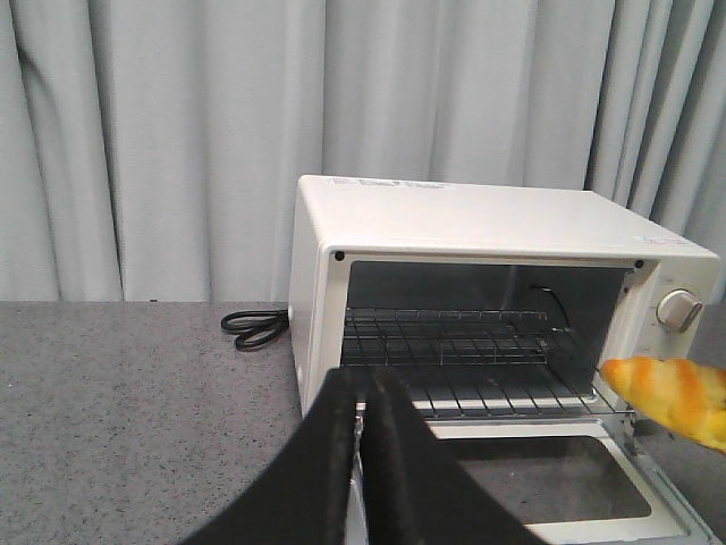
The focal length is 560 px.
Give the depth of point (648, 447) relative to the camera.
About 558 mm.
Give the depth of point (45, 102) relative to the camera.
About 623 mm.
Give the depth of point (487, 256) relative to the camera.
About 453 mm.
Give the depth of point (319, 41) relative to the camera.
About 647 mm.
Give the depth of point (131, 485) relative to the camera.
About 448 mm.
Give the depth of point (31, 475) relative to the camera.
About 446 mm.
